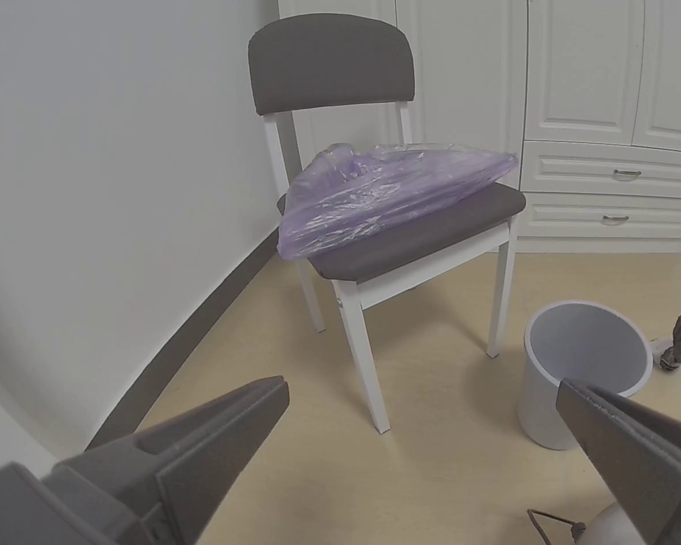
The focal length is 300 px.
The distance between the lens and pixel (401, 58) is 592 millimetres.
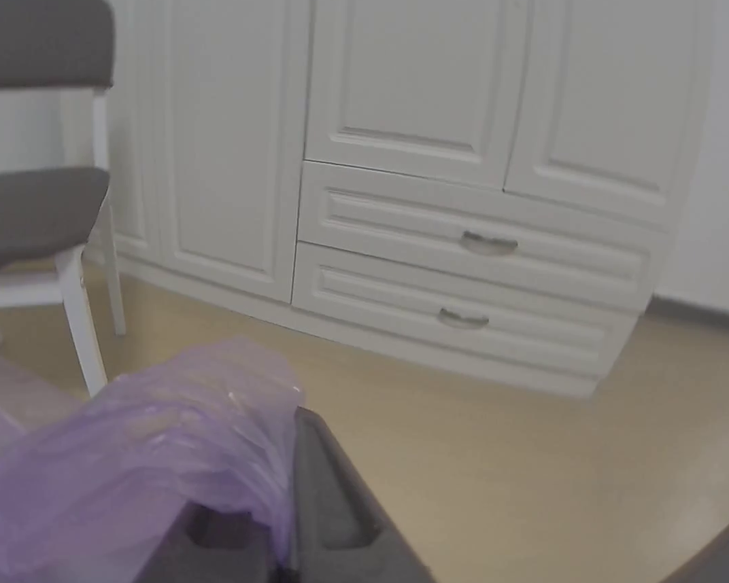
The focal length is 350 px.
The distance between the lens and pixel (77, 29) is 372 millimetres.
